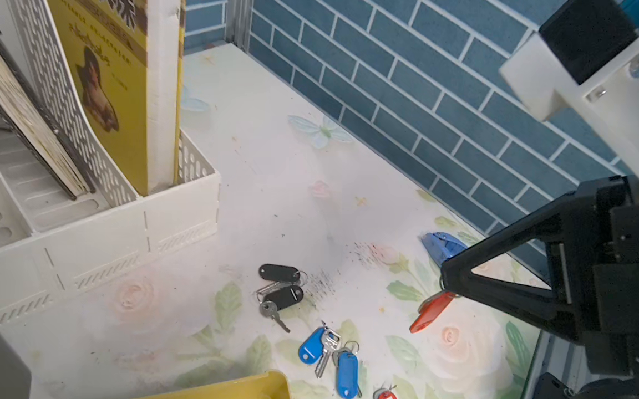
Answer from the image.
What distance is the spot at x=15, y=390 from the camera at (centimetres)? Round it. 17
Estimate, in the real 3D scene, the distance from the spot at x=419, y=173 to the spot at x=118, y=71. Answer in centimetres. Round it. 48
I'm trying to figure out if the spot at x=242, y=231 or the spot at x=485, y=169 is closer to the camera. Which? spot at x=242, y=231
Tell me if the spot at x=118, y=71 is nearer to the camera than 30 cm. No.
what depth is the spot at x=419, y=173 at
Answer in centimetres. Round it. 68
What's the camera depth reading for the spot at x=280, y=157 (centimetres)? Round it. 59
